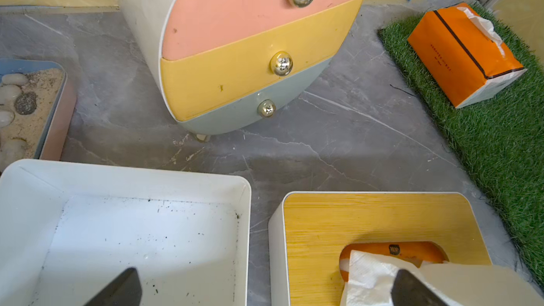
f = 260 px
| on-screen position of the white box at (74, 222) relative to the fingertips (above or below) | Above |
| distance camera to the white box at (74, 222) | 29.0 centimeters |
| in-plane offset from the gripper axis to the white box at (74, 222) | Left 21.2 centimeters, then down 12.3 centimeters |
